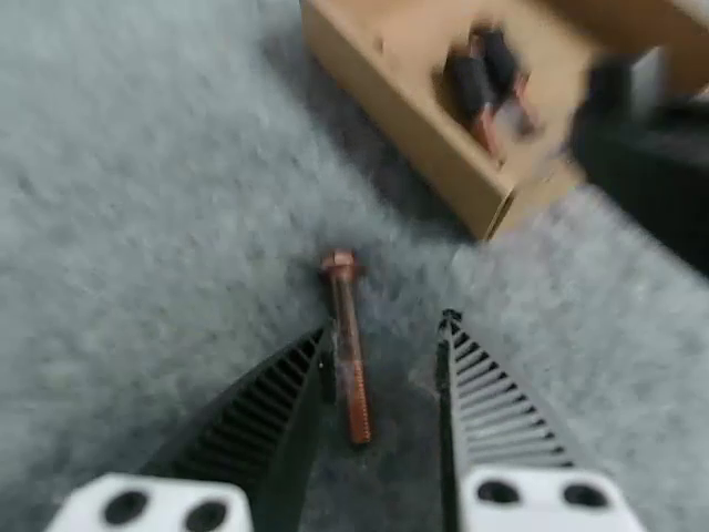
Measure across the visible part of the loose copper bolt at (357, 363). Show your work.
Actual size ≈ 7.6 cm
Edge pixels: (338, 249), (370, 439)
Size in the image = sqrt((370 - 338)^2 + (439 - 249)^2) = 193 px
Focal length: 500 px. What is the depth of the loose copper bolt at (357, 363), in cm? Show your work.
Depth = focal length * actual size / size in the image = 500 * 7.6 / 193 = 19.7 cm
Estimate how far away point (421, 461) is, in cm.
18.3
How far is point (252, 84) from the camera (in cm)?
27.2
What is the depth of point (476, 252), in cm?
22.6
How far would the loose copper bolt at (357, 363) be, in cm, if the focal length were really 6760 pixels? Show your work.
Depth = focal length * actual size / size in the image = 6760 * 7.6 / 193 = 266.2 cm
